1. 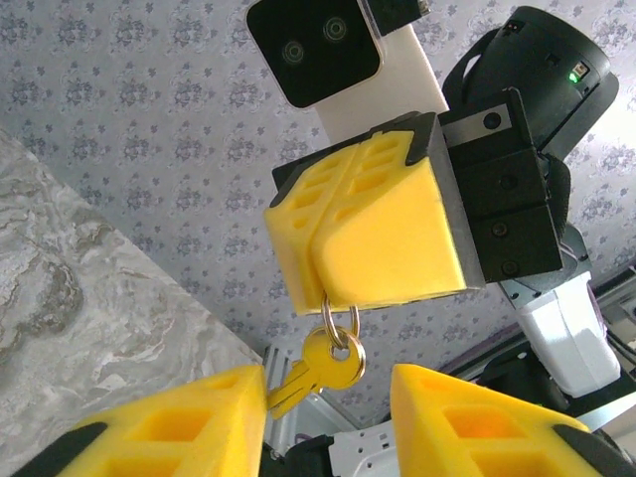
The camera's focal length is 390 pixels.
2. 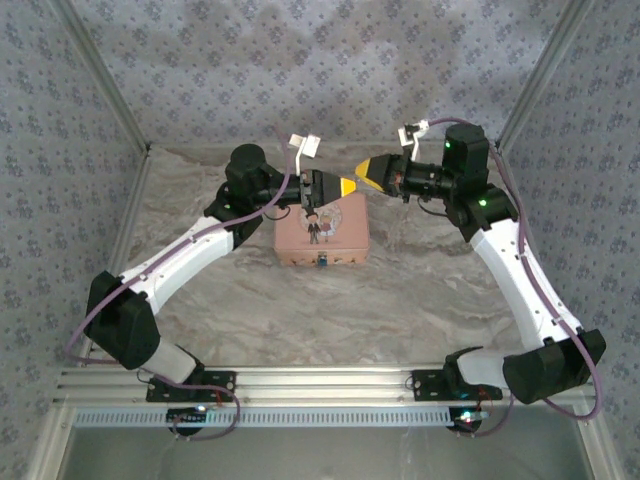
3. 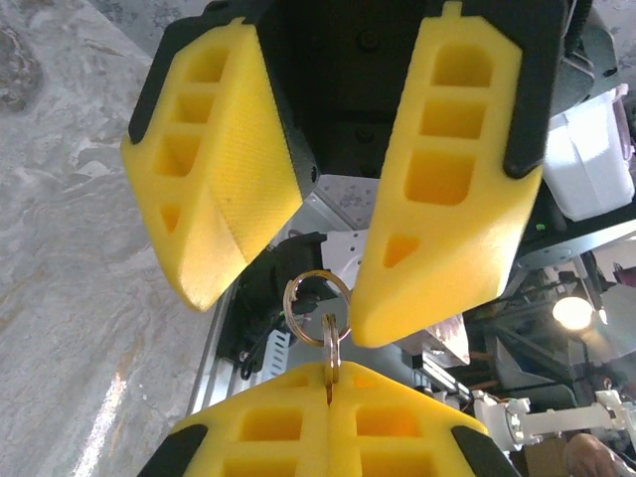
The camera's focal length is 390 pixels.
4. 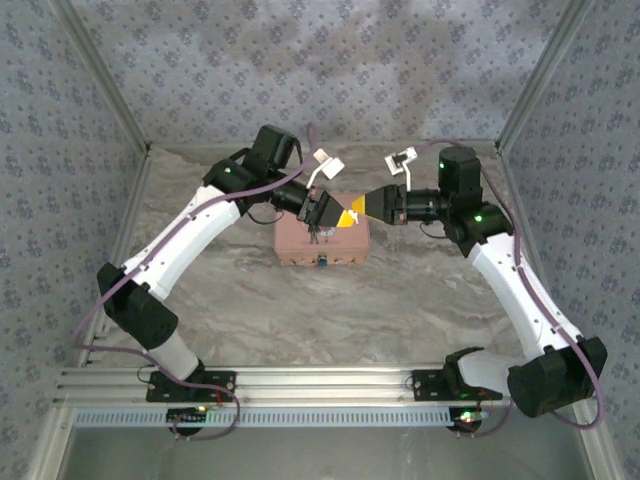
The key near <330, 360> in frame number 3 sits 8.6 centimetres from the camera.
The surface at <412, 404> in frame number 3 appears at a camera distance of 6.9 centimetres.
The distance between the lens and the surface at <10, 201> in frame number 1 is 50.2 centimetres.
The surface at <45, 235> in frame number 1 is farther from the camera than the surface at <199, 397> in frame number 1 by 44.1 centimetres.
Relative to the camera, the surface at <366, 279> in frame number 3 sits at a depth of 6.4 centimetres.
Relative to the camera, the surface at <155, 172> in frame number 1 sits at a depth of 65.5 centimetres.
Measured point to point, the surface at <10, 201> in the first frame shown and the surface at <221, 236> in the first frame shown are 30.1 centimetres apart.
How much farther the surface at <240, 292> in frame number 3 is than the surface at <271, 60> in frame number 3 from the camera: 43.0 centimetres.
